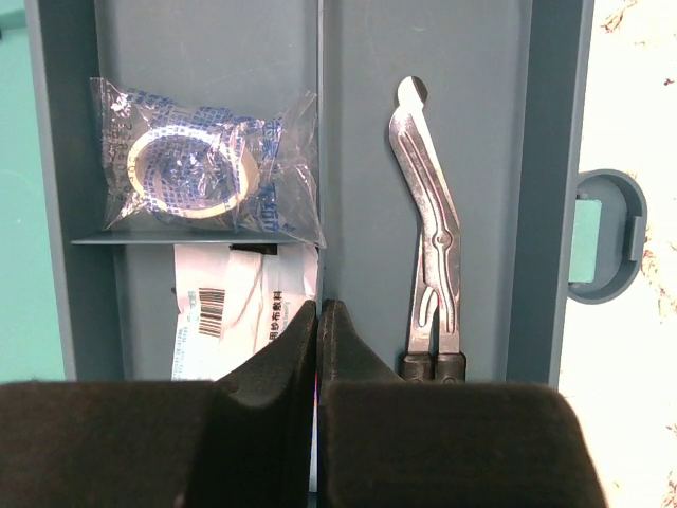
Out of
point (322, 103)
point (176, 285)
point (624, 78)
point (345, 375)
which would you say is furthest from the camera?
point (624, 78)

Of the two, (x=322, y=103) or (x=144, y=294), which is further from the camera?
(x=144, y=294)

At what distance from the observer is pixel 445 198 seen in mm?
141

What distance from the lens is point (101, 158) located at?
14.0 centimetres

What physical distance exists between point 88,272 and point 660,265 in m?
0.305

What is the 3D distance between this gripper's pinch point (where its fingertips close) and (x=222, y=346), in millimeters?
40

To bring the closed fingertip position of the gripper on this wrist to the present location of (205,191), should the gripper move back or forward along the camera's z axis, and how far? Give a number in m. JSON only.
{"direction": "back", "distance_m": 0.018}

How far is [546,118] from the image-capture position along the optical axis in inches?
5.16

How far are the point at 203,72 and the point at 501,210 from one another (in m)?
0.114

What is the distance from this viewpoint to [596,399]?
26.9cm

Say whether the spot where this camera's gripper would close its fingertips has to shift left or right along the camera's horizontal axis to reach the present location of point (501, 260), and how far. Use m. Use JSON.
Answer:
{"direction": "right", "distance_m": 0.064}

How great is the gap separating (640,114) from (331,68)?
0.208 metres

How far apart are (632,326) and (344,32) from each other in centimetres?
25.0

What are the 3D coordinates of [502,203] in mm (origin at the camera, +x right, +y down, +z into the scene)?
(56, -20, 145)

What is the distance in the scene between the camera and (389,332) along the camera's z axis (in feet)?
0.502

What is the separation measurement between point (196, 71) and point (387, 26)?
6.7cm

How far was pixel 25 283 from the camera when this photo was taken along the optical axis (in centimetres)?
18.3

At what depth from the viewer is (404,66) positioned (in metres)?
0.139

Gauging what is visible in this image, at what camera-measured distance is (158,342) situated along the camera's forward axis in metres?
0.160

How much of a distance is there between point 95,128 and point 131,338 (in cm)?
7.7

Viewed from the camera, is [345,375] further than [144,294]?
No

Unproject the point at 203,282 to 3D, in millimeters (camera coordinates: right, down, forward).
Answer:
(-50, 8, 148)

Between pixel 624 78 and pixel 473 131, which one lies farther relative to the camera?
pixel 624 78

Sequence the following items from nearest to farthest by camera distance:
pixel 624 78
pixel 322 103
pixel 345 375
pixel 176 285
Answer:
pixel 345 375 < pixel 322 103 < pixel 176 285 < pixel 624 78

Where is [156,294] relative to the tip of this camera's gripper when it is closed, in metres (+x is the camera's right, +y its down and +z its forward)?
(-0.063, -0.005, 0.007)

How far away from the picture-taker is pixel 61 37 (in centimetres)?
12.3

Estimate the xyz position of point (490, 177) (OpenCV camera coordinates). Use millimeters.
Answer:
(51, -29, 144)
